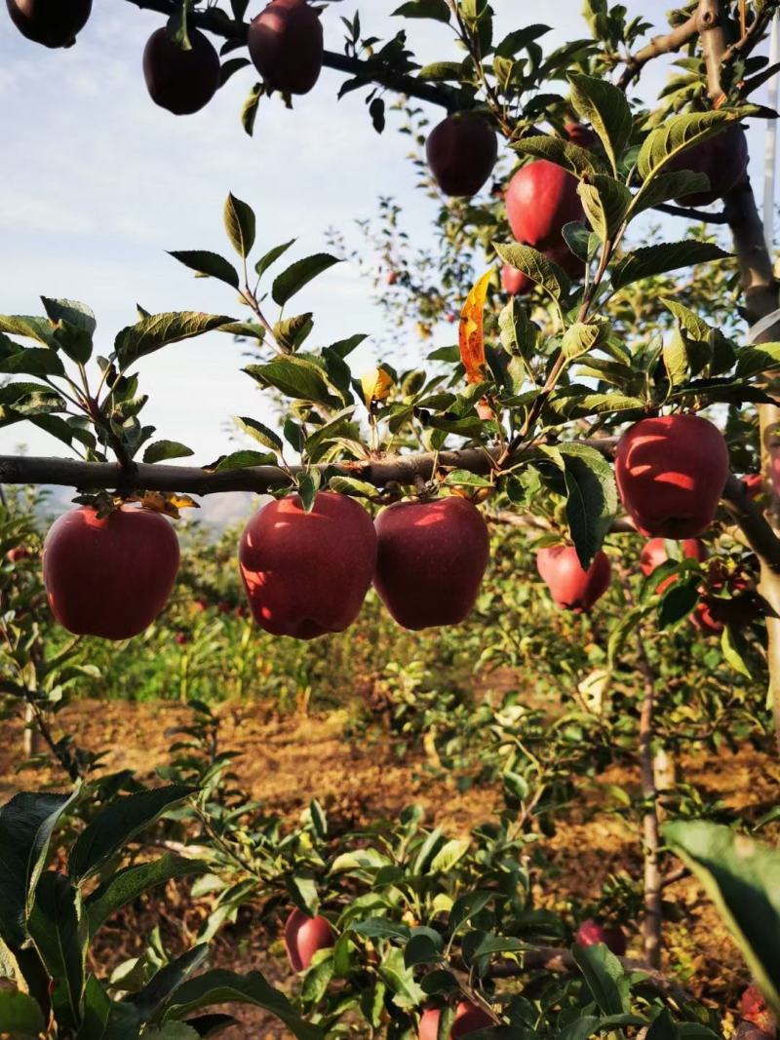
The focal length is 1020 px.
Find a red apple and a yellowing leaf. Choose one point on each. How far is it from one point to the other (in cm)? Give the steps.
Red apple: pixel (308, 564), depth ≈ 59.1 cm
Yellowing leaf: pixel (474, 329), depth ≈ 58.6 cm
Offset across the image ≈ 16.7 cm
Depth offset = 59.1 - 58.6 = 0.5 cm
Distance = sqrt(offset across the image^2 + depth offset^2) = sqrt(16.7^2 + 0.5^2) = 16.7 cm
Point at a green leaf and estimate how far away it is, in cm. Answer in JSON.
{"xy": [60, 943], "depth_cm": 44.2}
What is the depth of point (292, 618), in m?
0.616
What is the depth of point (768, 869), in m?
0.280
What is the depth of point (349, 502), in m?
0.609
